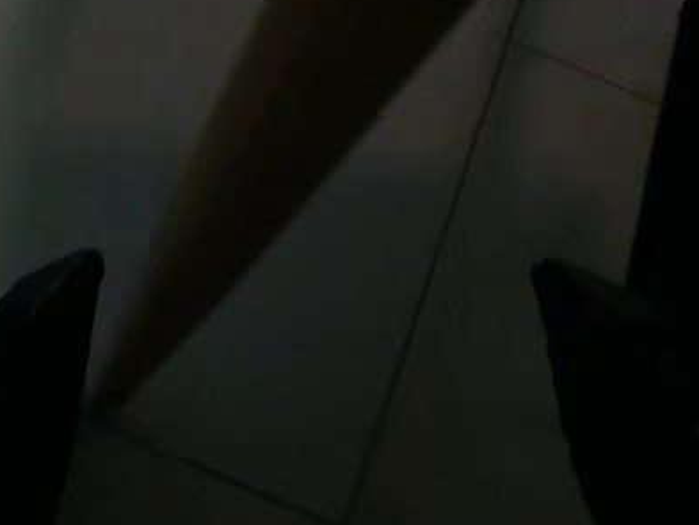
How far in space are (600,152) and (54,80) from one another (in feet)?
2.126

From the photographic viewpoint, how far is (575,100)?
89.7 centimetres

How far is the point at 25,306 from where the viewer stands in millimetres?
89

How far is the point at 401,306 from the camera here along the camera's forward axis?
76.8 centimetres

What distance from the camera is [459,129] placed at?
2.790 feet

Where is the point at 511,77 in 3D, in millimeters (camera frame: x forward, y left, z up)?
(887, -198, 229)

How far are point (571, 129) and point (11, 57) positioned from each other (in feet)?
2.186

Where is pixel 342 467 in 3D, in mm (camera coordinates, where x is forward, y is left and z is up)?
(705, 8, -196)

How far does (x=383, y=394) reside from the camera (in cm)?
73.6

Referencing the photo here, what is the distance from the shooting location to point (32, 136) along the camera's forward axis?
2.401 ft

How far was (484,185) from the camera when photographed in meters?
0.836

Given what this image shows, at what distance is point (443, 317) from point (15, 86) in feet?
1.754

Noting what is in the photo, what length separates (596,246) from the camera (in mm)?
847

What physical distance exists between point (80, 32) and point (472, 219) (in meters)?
0.498

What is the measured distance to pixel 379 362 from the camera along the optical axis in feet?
2.441

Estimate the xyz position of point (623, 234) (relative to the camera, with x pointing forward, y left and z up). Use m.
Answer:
(0.859, -0.314, 0.035)

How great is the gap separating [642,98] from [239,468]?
0.662 meters

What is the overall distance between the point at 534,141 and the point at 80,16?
1.829ft
